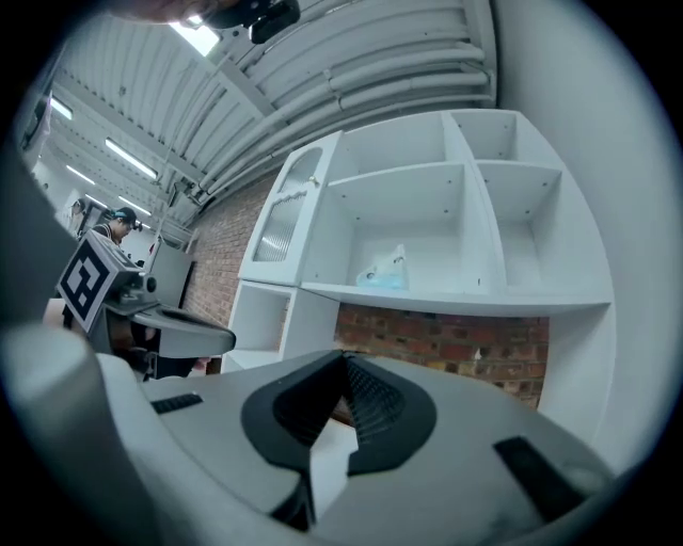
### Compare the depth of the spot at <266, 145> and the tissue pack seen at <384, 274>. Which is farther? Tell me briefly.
The spot at <266, 145>, it's more distant.

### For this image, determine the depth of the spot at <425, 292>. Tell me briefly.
About 25.6cm from the camera.

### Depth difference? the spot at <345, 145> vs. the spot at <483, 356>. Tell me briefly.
By about 17.3cm.

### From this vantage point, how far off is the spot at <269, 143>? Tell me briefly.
The depth is 114.3cm.

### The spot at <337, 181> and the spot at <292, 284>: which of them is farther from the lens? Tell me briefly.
The spot at <337, 181>.

